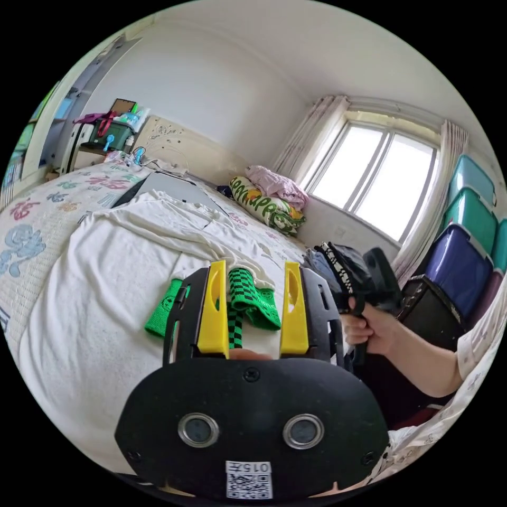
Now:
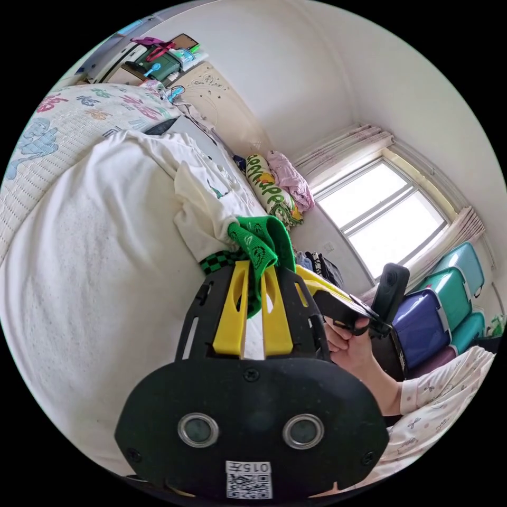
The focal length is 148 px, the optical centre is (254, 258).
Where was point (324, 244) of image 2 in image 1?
[334, 230]
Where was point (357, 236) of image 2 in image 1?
[362, 208]
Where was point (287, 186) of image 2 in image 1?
[274, 192]
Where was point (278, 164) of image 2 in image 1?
[258, 176]
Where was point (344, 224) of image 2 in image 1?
[345, 202]
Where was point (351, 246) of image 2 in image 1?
[361, 220]
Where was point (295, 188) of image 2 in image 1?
[283, 191]
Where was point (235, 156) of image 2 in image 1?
[218, 187]
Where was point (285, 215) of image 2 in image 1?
[286, 220]
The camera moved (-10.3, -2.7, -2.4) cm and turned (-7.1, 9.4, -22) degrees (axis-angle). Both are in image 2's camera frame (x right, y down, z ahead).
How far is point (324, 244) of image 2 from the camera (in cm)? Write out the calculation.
Match in image 1: (334, 230)
Lens distortion: too large to triangulate
Depth: about 187.6 cm
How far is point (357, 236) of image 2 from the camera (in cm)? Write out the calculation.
Match in image 1: (362, 208)
Lens distortion: too large to triangulate
Depth: about 190.7 cm
